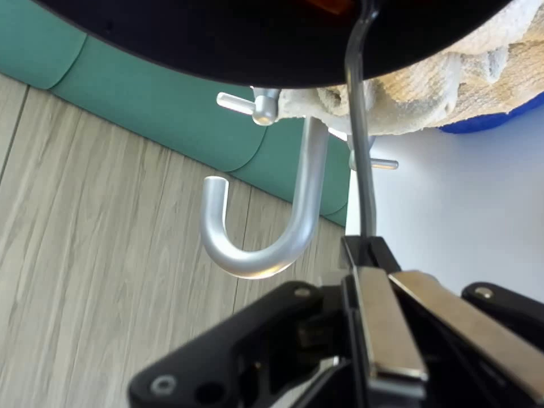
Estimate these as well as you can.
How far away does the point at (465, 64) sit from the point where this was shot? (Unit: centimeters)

around 24.1 cm

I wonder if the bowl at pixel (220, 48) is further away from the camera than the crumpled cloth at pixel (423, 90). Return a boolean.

false

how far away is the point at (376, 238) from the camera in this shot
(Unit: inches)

around 6.4 in

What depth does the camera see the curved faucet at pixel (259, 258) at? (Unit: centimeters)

around 29.2 cm

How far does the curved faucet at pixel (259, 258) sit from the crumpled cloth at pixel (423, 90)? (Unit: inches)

around 6.0 in

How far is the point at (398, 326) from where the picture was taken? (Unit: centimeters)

around 9.3 cm

